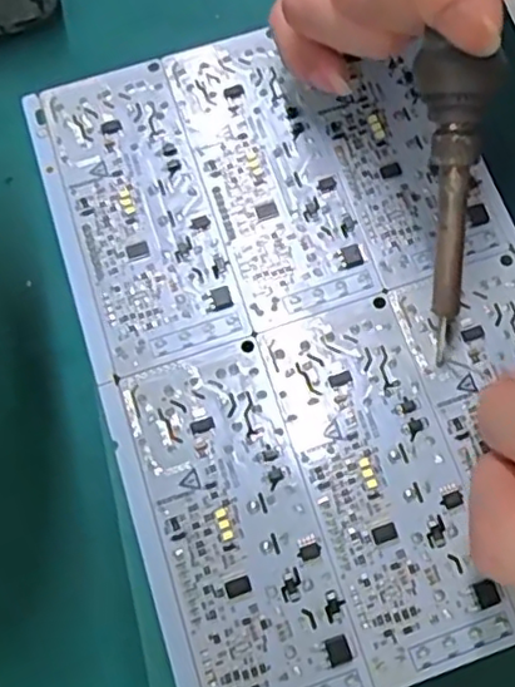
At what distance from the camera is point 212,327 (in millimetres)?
218

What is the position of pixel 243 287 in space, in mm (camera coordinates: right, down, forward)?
(-3, -17, 221)

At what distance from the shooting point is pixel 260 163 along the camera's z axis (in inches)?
9.20

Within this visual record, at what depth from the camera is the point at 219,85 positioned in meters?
0.243

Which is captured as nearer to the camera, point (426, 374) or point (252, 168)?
point (426, 374)

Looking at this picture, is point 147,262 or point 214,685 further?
point 147,262

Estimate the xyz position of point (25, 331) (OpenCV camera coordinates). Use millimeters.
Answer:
(-77, -4, 249)

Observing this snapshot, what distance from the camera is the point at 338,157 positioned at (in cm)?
23.2

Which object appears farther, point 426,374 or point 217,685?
point 426,374

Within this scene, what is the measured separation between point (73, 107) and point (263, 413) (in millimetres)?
122

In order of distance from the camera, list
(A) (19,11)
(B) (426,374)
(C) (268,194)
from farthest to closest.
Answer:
(A) (19,11)
(C) (268,194)
(B) (426,374)

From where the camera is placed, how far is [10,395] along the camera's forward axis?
24.0 cm

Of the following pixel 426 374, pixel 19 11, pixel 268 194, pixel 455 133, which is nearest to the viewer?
pixel 455 133

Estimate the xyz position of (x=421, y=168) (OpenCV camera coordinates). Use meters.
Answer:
(0.054, -0.056, 0.227)

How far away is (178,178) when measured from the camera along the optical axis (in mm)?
234

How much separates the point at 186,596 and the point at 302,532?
3.5 cm

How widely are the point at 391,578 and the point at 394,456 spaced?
33mm

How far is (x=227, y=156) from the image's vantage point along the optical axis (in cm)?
23.5

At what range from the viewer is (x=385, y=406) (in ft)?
0.673

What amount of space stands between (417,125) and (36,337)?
14.6 cm

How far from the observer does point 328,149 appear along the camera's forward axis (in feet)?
0.764

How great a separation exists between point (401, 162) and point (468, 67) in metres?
0.062

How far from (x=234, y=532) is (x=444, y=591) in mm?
59
